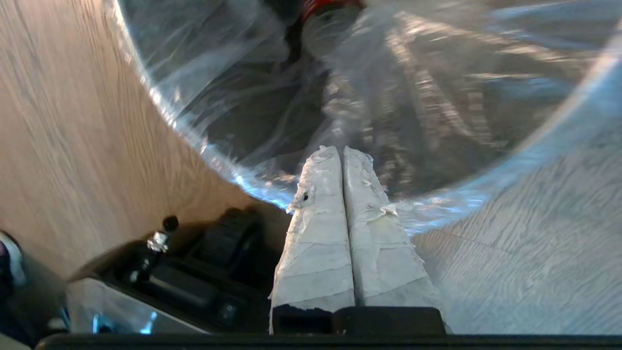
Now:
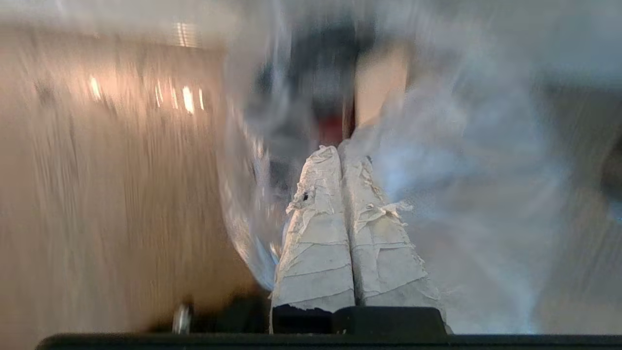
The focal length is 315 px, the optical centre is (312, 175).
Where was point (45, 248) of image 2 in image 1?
[31, 147]
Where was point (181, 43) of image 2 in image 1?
out of view
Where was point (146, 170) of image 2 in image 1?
[110, 53]
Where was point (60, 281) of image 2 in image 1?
[55, 181]
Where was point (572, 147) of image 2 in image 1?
out of view
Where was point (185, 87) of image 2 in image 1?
out of view
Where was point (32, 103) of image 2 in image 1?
out of view
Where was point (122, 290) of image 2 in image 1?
[115, 193]
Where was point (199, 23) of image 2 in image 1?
out of view
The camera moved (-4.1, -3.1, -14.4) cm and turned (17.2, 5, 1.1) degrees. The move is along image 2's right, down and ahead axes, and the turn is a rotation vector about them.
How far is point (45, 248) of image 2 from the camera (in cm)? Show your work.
Same point in image 1: (31, 147)
Lens distortion: small
Corrected for the turn = (31, 147) rotated by (-17.2, -5, -1.1) degrees = (-30, 251)
Shift in x = -30 − 45 = -75 px
Pixels from centre = -30 − 312 = -342 px
Depth = (focal length × move right − pixels from centre × move ahead) ÷ shift = (315 × (-4.1) − (-342) × (-14.4)) ÷ (-75) = (-1291.5 − 4924.8) ÷ (-75) = -6216.3 ÷ (-75) = 82.9 cm
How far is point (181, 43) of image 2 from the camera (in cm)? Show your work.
Same point in image 1: out of view, so can't triangulate
Depth by eye ≈ 63.8 cm
